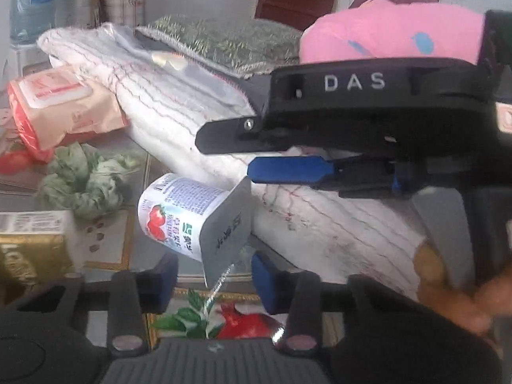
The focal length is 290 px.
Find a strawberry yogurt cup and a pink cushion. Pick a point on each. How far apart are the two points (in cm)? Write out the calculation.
Strawberry yogurt cup: at (180, 215), depth ≈ 17.9 cm
Pink cushion: at (394, 34), depth ≈ 47.0 cm
Offset in the image plane ≈ 52.5 cm
Depth offset = 47.0 - 17.9 = 29.1 cm
Straight-line distance = sqrt(offset in the image plane^2 + depth offset^2) = sqrt(52.5^2 + 29.1^2) = 60.0 cm
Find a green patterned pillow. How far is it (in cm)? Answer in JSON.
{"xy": [224, 38], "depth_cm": 52.2}
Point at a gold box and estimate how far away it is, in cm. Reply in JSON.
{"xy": [19, 251], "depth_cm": 14.1}
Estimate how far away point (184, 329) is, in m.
0.168
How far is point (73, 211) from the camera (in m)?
0.210
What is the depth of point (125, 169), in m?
0.232
